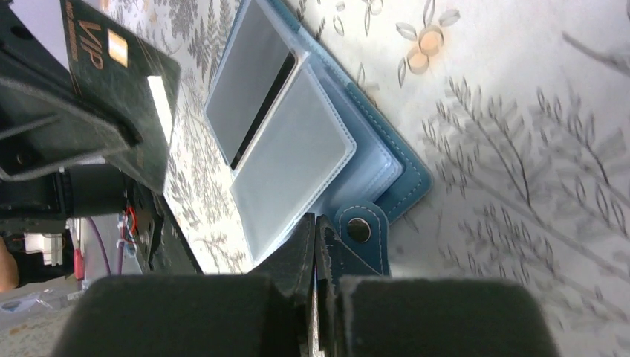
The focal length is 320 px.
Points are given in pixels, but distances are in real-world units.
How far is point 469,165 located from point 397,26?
61 millimetres

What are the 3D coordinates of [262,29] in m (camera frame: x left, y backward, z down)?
(0.029, -0.167, -0.080)

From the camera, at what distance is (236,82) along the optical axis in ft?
0.627

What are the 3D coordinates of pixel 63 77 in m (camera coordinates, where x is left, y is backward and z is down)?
(0.123, -0.153, -0.050)

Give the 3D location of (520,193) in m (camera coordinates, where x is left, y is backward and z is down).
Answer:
(-0.063, -0.100, 0.003)

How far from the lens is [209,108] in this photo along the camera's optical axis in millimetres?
217

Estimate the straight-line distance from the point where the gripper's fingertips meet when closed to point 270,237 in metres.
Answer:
0.031

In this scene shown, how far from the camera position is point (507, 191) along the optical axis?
10.2 cm

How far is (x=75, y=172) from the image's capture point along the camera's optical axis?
1.134 feet

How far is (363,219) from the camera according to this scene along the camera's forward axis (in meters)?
0.128

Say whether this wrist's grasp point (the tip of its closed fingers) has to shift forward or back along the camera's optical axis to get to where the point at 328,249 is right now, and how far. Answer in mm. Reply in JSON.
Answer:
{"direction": "back", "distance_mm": 51}

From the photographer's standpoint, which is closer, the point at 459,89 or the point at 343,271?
the point at 343,271

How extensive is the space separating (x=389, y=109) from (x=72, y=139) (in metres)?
0.156

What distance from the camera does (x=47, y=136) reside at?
0.539ft

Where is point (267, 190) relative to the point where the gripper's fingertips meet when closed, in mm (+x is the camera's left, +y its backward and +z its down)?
(25, -19, -14)

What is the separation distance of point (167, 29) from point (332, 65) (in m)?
0.220

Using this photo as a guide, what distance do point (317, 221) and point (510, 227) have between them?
0.069m

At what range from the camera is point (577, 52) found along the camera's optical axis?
0.286ft

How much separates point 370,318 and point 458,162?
0.096 meters

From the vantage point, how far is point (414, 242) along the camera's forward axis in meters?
0.128

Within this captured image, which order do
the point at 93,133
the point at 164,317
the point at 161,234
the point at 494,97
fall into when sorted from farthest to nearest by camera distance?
the point at 161,234 > the point at 93,133 > the point at 494,97 > the point at 164,317

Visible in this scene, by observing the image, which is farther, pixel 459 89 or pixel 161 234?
pixel 161 234

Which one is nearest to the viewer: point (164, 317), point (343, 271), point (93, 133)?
point (164, 317)

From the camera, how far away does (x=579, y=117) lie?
0.088 metres

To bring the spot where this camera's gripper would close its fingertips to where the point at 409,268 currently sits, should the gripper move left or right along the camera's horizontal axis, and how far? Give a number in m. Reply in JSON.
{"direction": "right", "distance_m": 0.038}

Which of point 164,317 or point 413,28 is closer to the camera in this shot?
point 164,317

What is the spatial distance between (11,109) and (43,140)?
0.061ft
